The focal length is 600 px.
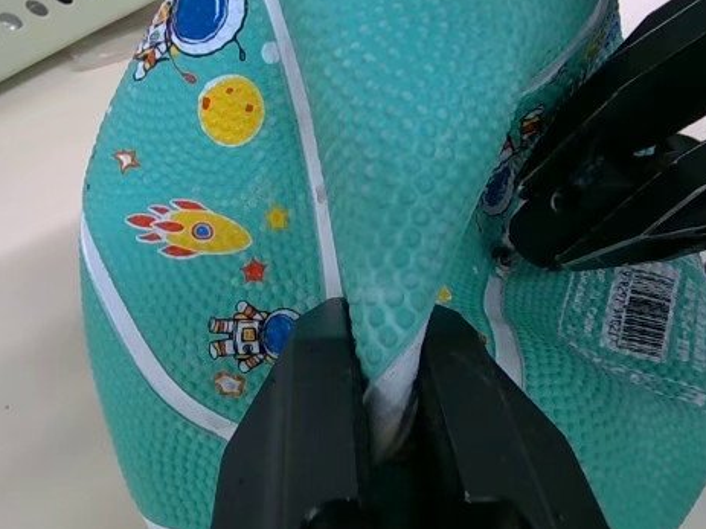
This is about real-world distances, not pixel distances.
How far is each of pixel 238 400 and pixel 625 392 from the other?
0.08 m

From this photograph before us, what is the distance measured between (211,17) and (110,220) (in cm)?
4.5

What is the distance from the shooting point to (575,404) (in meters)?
0.11

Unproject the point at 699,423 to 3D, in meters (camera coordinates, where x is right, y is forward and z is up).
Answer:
(0.072, 0.128, -0.033)

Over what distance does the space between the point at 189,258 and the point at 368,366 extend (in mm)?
52

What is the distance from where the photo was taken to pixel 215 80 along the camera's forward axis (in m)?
0.11

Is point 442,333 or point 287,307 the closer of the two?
point 442,333

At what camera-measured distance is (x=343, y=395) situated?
6.5 cm

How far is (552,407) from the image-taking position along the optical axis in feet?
0.36

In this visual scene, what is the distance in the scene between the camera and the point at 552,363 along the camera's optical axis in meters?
0.12

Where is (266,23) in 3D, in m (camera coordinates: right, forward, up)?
(-0.015, 0.104, 0.043)

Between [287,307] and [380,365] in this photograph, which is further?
[287,307]

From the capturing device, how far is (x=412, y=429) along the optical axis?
73 mm

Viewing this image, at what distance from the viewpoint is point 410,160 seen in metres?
0.08

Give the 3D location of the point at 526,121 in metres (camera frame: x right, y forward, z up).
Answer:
(0.036, 0.128, 0.030)

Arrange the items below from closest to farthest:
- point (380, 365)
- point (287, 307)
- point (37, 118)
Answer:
point (380, 365) < point (287, 307) < point (37, 118)

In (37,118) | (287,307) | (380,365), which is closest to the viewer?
(380,365)

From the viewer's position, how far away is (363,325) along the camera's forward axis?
0.07 meters

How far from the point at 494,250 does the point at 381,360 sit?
0.07 meters

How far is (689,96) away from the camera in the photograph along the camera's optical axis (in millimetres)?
120

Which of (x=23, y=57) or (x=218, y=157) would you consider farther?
(x=23, y=57)

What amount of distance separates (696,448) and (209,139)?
0.379 feet

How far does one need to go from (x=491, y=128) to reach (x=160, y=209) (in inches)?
2.58
